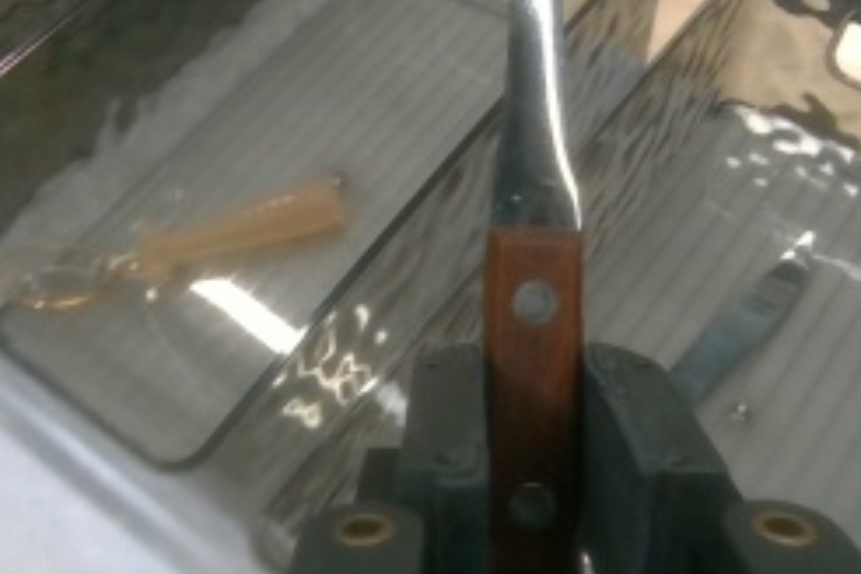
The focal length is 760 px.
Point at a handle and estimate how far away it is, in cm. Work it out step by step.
Position in the image: (299, 215)
Edge pixels: (139, 260), (340, 200)
Size in the image = sqrt((340 - 139)**2 + (260 - 200)**2) = 210 px
Real size ~ 8.0 cm
Depth = focal length * real size / size in the image = 760 * 8.0 / 210 = 29.0 cm
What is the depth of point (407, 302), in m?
0.239
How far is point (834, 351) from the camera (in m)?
0.268
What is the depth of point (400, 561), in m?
0.062
